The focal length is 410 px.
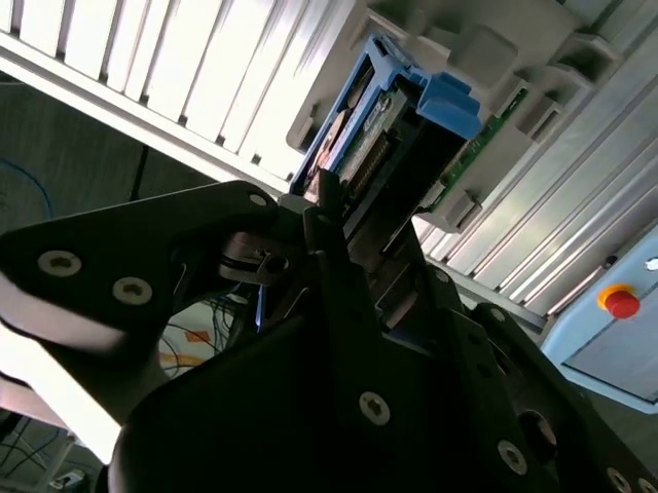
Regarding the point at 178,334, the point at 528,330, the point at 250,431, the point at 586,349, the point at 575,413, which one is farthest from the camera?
the point at 178,334

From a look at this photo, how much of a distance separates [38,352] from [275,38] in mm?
350

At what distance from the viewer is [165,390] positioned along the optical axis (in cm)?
6.1

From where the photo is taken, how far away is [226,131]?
403mm

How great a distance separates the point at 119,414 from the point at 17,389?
3.4 centimetres

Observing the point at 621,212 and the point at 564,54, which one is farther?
the point at 621,212

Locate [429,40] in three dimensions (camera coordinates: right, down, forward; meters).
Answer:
(0.085, -0.172, 0.340)

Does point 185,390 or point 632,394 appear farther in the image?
point 632,394

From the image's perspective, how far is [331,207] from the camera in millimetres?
126

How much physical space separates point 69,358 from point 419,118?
111 mm

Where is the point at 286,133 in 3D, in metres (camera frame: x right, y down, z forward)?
(-0.041, -0.109, 0.399)

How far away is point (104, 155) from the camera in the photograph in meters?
1.300

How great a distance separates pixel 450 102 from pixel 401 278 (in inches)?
2.20

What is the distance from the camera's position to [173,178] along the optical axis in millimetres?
1333

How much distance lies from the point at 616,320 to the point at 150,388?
1.738ft

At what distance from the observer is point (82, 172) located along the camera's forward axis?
1336 mm

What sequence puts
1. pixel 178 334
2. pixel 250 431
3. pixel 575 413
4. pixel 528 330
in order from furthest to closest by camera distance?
pixel 178 334 → pixel 528 330 → pixel 575 413 → pixel 250 431

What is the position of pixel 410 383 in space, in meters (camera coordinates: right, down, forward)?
(0.016, 0.028, 0.080)

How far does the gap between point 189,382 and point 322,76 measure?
34.6cm

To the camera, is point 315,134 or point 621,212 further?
point 621,212

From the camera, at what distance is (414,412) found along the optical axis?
74mm

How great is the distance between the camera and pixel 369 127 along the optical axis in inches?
6.14

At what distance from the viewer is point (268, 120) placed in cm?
39.4
